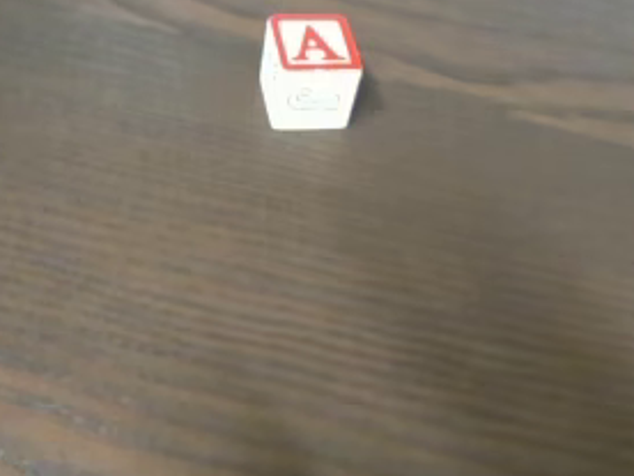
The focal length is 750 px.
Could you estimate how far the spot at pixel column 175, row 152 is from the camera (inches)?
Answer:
10.3 in
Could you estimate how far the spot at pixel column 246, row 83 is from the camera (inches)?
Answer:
11.4 in
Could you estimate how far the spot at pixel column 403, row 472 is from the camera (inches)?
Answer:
8.3 in
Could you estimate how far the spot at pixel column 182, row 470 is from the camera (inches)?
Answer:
7.9 in
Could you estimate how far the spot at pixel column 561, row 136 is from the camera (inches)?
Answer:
11.9 in
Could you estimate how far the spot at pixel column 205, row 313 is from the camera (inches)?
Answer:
9.0 in
